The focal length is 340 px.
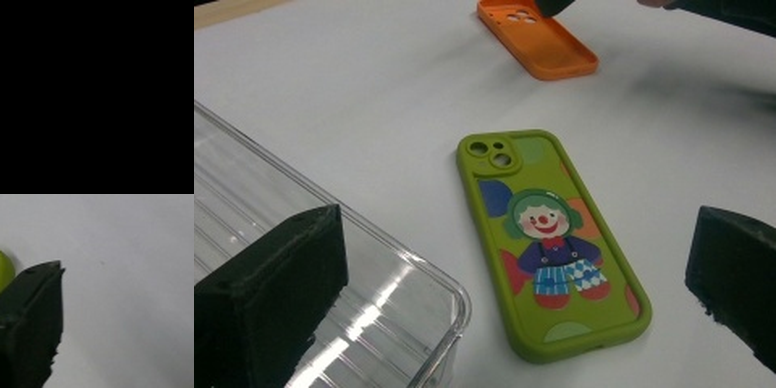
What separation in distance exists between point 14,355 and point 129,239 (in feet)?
0.47

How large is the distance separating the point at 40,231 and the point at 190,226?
9.4 cm

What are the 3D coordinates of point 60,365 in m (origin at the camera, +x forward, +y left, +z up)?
(0.175, 0.017, -0.037)

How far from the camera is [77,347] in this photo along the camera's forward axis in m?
0.18

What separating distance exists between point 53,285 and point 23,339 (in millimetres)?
21

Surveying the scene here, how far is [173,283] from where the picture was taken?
182mm

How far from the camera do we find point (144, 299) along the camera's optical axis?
0.596 ft

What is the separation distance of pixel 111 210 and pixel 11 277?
0.07 meters

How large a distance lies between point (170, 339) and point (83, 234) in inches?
3.33

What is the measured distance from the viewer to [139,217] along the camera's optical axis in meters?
0.21

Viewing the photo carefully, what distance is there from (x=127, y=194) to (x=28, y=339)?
0.16 meters

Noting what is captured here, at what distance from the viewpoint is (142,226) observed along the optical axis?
0.20m

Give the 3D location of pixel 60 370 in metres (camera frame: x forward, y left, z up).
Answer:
(0.174, 0.017, -0.039)

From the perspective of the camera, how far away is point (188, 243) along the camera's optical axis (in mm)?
191

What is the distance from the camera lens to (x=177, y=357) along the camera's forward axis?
6.46 inches

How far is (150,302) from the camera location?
0.18 meters

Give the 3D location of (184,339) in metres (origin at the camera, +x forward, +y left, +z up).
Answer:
(0.167, -0.044, -0.024)

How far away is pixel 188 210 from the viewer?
0.20 m
